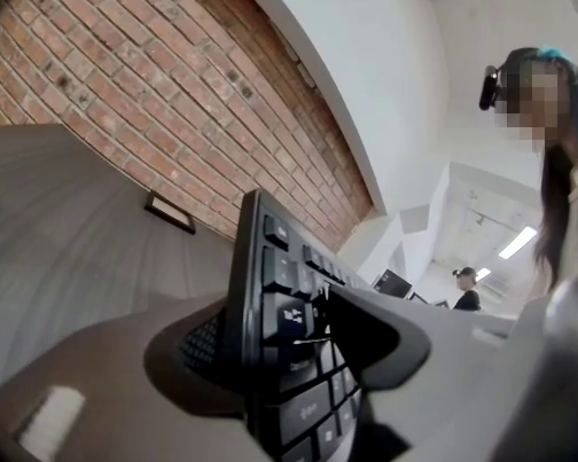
From the lens, pixel (184, 178) is about 475 millimetres away.
Pixel (135, 149) appears at a camera distance of 356 millimetres.
The depth at pixel (353, 220) is 1121 millimetres.
Between pixel (434, 164) and pixel (350, 117), the distance is 1084 millimetres.
Comparing how far pixel (350, 117) and pixel (434, 164) are from the camera, the farther is pixel (434, 164).
